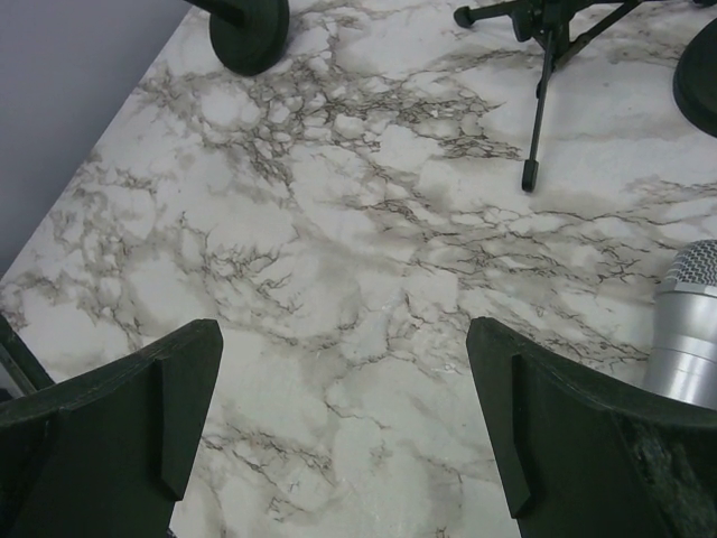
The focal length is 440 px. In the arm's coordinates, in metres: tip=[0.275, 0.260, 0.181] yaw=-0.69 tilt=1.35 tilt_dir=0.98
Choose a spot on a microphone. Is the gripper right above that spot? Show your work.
Microphone: at (680, 374)
Going straight down, the gripper lands at: (454, 403)
Gap right in the image ≈ 0.120 m
Gap up in the image ≈ -0.001 m
Image right, in the arm's axes = (cos(yaw), sin(yaw)) = (cos(-0.69), sin(-0.69)) = (0.771, -0.637)
Image up, in the arm's axes = (-sin(yaw), cos(yaw)) = (0.637, 0.771)
Move = gap right · image right + gap up · image up = 0.120 · (0.771, -0.637) + (-0.001) · (0.637, 0.771) = (0.092, -0.077) m
New position = tip + move = (0.275, 0.260) + (0.092, -0.077) = (0.367, 0.183) m
Distance to move = √(0.092² + (-0.077)²) = 0.120 m
Lined up (within 0.02 m)? 0.120 ≥ 0.02, so no
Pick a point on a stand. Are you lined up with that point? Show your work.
Stand: at (541, 21)
Going straight down, the gripper lands at: (454, 403)
Gap right in the image ≈ 0.101 m
Gap up in the image ≈ 0.233 m
Image right, in the arm's axes = (cos(yaw), sin(yaw)) = (cos(-0.69), sin(-0.69)) = (0.771, -0.637)
Image up, in the arm's axes = (-sin(yaw), cos(yaw)) = (0.637, 0.771)
Move = gap right · image right + gap up · image up = 0.101 · (0.771, -0.637) + 0.233 · (0.637, 0.771) = (0.226, 0.115) m
New position = tip + move = (0.275, 0.260) + (0.226, 0.115) = (0.501, 0.375) m
Distance to move = √(0.226² + 0.115²) = 0.254 m
Lined up (within 0.02 m)? 0.254 ≥ 0.02, so no
